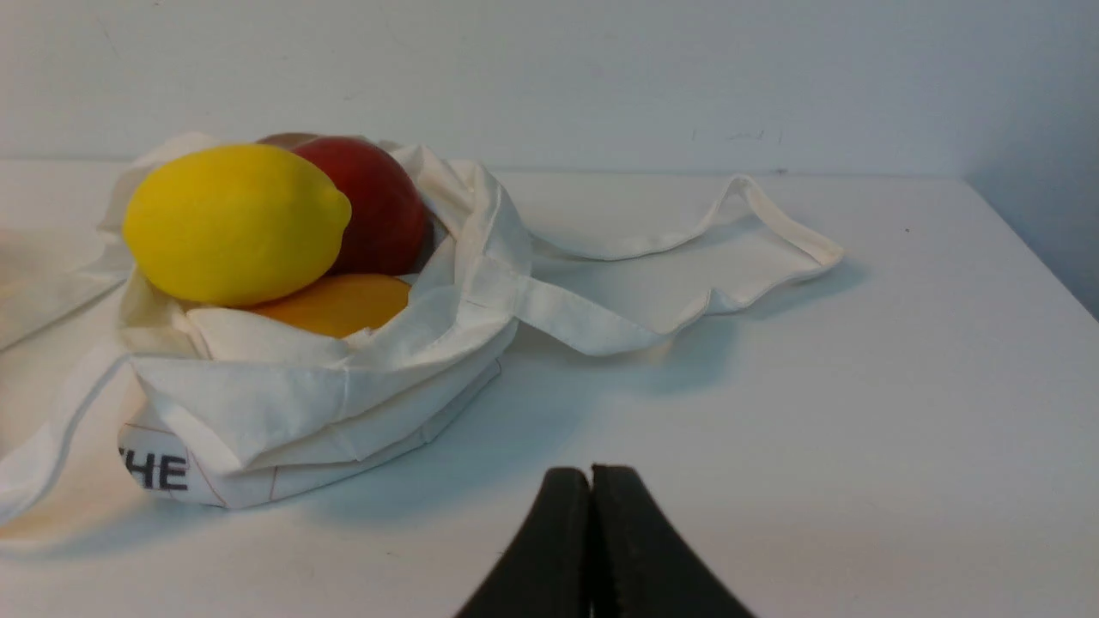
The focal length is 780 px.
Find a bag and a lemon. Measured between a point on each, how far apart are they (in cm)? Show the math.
Bag: pixel (288, 406), depth: about 22.7 cm
Lemon: pixel (238, 213), depth: about 28.0 cm
Offset in the image plane: about 7.3 cm
Depth offset = 28.0 - 22.7 = 5.3 cm
Distance = sqrt(offset in the image plane^2 + depth offset^2) = sqrt(7.3^2 + 5.3^2) = 9.0 cm
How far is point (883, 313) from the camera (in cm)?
44.1
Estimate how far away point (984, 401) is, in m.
0.384
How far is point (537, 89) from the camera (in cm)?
55.0
